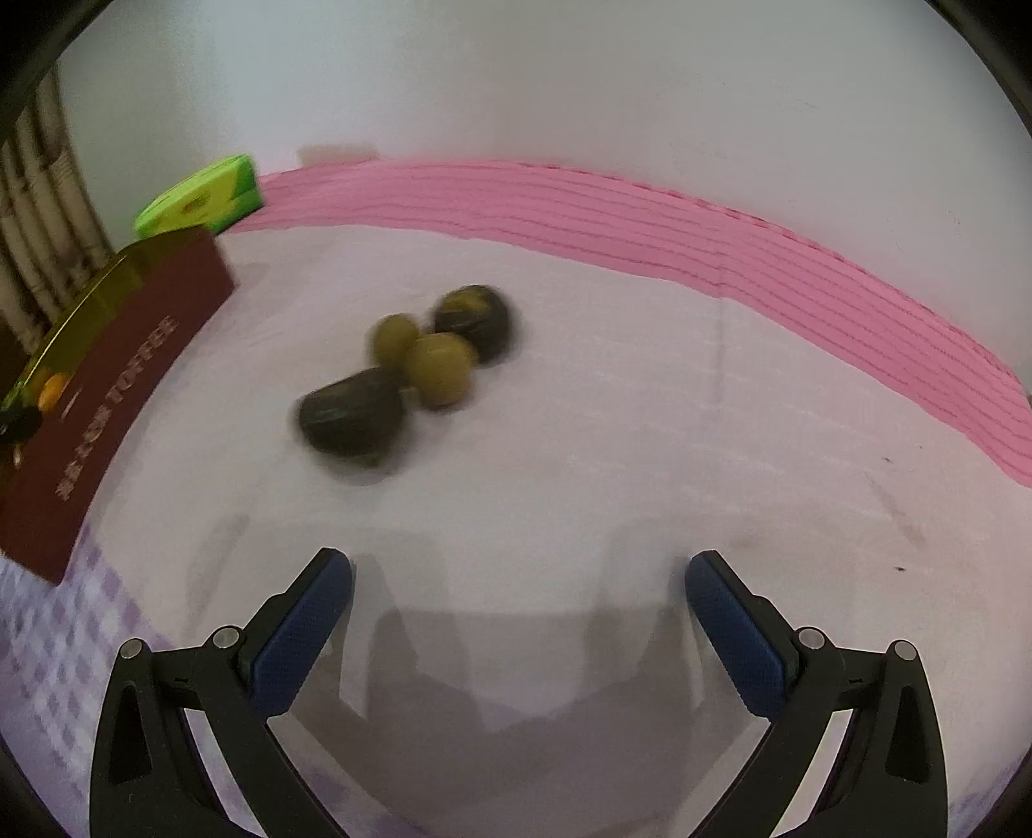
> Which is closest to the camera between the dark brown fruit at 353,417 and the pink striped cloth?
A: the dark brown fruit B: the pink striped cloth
A
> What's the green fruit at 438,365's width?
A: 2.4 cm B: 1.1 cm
A
